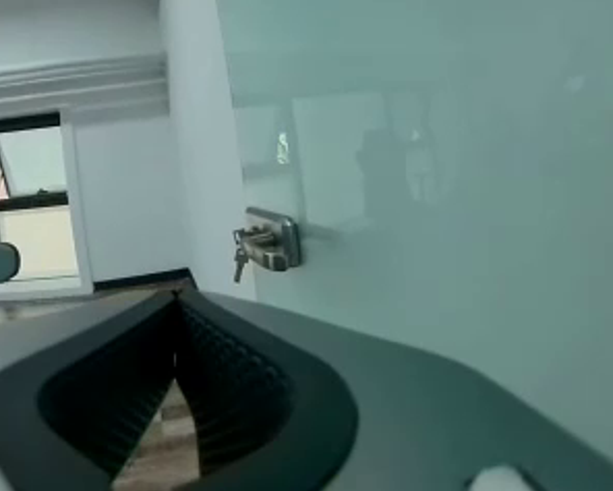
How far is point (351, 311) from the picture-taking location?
1.343ft

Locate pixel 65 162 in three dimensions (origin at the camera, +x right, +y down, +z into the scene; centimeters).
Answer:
(-194.0, -57.4, 197.0)

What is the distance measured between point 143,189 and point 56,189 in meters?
0.855

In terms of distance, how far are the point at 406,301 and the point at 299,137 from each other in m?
0.233

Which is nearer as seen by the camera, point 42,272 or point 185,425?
point 185,425

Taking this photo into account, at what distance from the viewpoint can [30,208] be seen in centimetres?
204.5

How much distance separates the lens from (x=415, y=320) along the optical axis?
1.077 ft

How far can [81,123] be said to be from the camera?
1961 millimetres

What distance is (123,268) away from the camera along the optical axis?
246.2cm

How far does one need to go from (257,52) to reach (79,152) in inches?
95.43

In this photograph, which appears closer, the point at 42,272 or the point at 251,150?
the point at 251,150

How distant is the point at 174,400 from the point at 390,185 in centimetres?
151.0

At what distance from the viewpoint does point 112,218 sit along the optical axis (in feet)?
7.573

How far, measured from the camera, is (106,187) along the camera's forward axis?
7.272 feet

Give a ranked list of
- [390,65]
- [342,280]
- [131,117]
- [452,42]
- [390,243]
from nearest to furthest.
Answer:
1. [452,42]
2. [390,65]
3. [390,243]
4. [342,280]
5. [131,117]

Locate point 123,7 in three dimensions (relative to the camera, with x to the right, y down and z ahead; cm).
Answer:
(-141.8, -195.6, 174.7)

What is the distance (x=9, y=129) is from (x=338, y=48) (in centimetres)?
304.0

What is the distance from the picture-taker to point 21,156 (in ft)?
6.259

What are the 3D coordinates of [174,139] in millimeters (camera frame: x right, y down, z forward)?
(-993, -795, 2177)

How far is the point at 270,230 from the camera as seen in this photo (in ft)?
1.659

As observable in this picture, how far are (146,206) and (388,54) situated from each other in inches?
102.10

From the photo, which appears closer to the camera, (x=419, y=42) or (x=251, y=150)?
(x=419, y=42)

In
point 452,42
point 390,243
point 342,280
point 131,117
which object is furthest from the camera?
point 131,117
